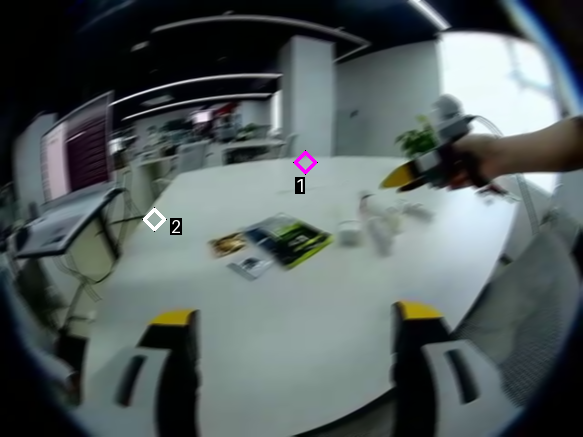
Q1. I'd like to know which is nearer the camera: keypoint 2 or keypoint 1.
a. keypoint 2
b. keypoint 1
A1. a

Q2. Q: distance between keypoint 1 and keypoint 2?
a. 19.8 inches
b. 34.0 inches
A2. b

